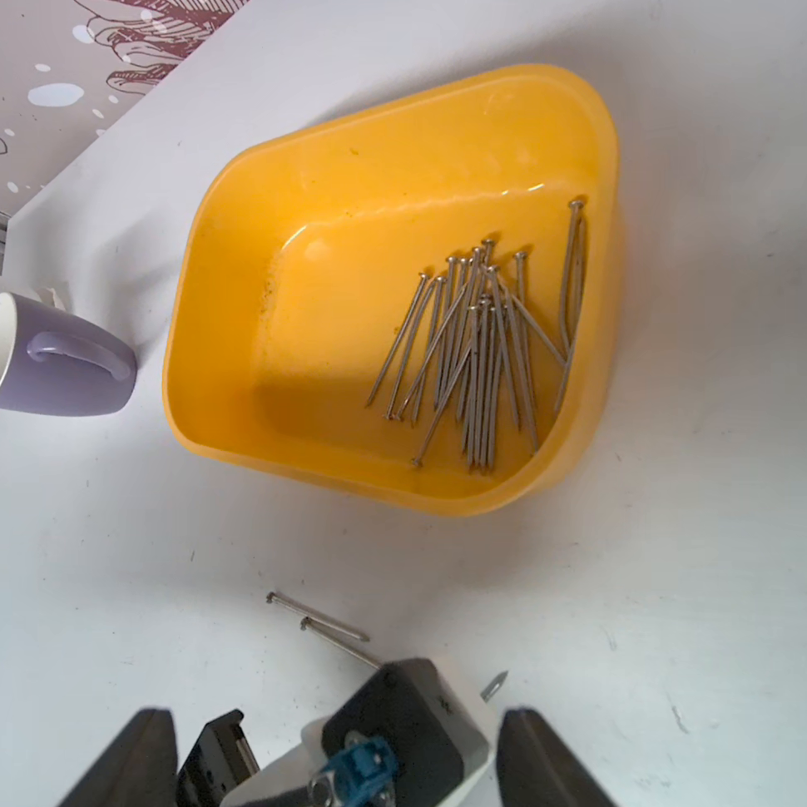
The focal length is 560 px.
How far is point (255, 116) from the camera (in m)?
0.43
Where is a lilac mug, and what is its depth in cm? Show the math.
Location: (51, 365)
Edge pixels: (45, 414), (62, 310)
Size in the image = √((62 - 45)² + (414 - 310)²) = 105 px
Physical size ≈ 7.5 cm
Distance = focal length · physical size / size in the image = 560 · 7.5 / 105 = 40.0 cm
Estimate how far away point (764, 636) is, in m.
0.19
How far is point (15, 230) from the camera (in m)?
0.71
